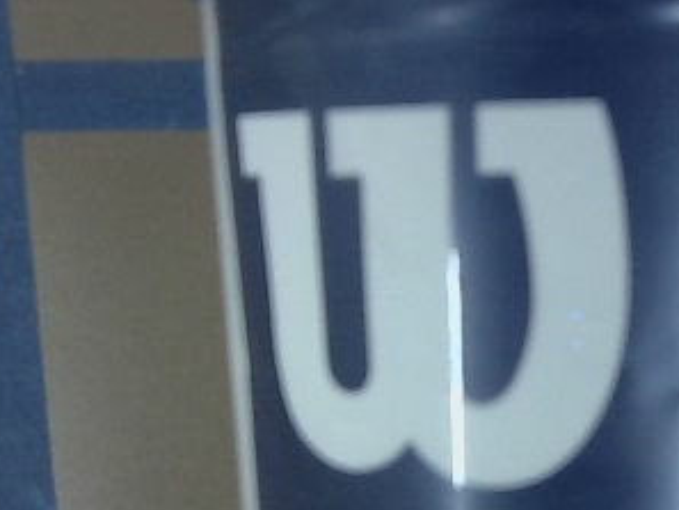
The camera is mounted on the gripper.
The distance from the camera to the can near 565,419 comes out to 3.2 in.
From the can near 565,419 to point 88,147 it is 3.9 in.
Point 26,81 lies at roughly 6.4 in from the camera.
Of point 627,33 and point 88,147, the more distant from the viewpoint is point 88,147.
